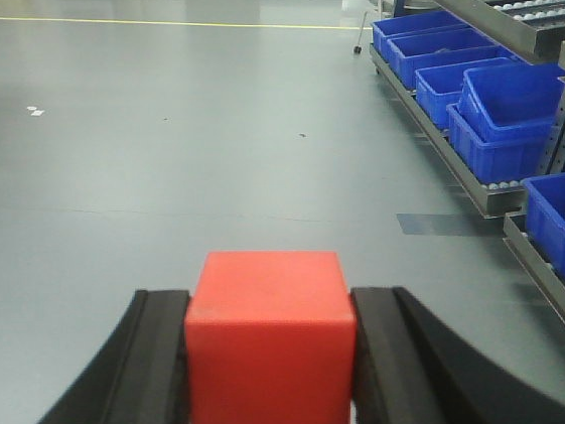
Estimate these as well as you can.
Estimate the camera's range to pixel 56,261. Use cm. 160.9
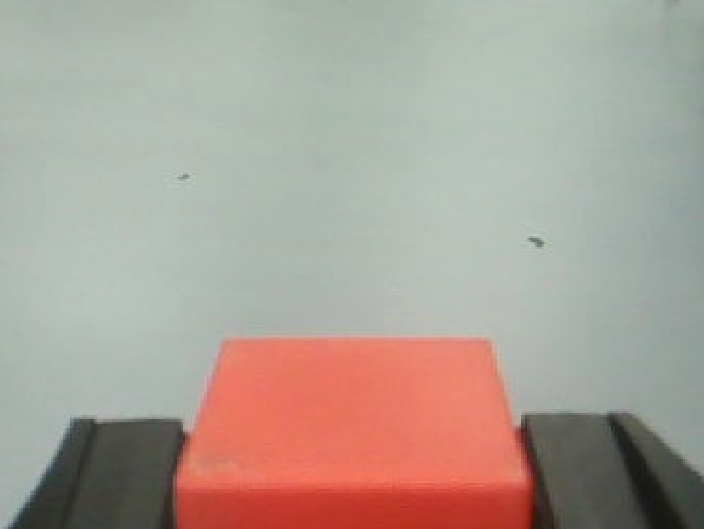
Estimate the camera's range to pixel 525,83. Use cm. 250.2
